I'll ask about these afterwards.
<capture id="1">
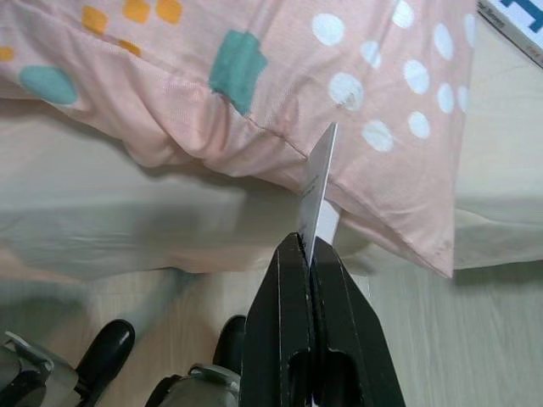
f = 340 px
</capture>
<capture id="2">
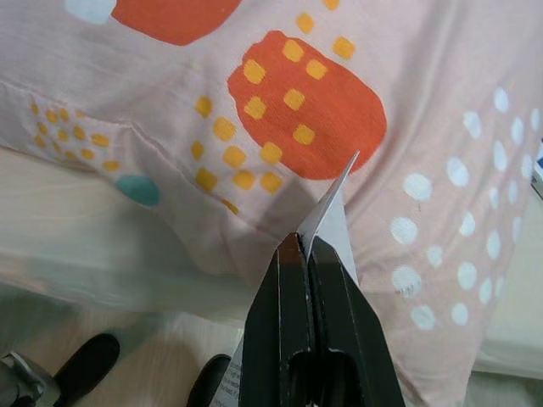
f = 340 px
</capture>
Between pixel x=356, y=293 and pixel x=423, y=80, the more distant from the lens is pixel x=423, y=80.
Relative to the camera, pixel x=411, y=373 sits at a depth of 19.3 cm.
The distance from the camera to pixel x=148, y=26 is 16.8 cm.
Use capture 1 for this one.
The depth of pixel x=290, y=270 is 8.4 cm.
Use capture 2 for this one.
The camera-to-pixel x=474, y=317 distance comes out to 18.6 cm.
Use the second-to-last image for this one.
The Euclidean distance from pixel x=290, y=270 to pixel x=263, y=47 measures 10.7 cm.
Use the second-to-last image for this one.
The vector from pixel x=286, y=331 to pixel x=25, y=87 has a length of 20.8 cm.
